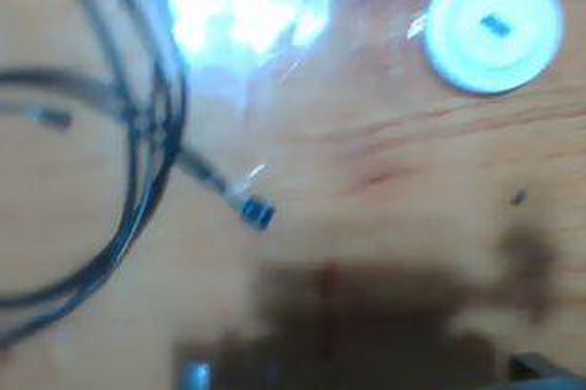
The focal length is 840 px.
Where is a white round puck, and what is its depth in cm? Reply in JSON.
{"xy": [495, 15], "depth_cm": 39.2}
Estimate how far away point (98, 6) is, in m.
0.423
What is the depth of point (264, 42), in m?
0.420
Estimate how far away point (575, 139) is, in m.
0.415
